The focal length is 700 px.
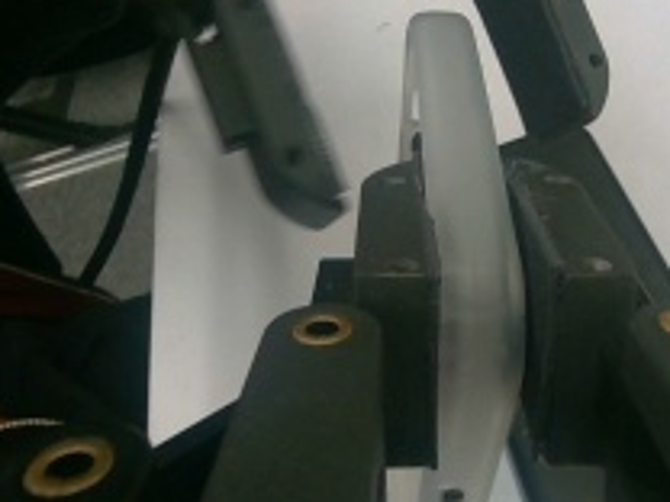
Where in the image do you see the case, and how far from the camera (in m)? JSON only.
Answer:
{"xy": [452, 94], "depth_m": 0.121}

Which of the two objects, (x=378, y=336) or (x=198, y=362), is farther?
(x=198, y=362)

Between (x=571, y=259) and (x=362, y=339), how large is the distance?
0.027 metres

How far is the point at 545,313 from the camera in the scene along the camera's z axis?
80 mm

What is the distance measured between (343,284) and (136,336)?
0.300m

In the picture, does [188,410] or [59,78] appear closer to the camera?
[188,410]

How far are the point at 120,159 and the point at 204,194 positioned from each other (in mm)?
1045

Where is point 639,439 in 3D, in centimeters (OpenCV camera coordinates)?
(3.1, 1.9, 6.7)

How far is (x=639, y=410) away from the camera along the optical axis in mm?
68

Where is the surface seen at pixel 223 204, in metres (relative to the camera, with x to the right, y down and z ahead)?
(-0.052, -0.022, 0.341)

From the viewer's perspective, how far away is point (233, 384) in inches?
11.22

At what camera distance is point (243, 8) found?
11.9 centimetres

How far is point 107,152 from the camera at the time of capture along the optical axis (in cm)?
135.1

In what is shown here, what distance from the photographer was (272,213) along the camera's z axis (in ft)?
1.075

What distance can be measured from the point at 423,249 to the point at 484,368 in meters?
0.018

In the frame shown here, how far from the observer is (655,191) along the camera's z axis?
10.68 inches

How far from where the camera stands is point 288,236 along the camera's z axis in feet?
1.042

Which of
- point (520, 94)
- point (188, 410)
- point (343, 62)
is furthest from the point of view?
point (343, 62)
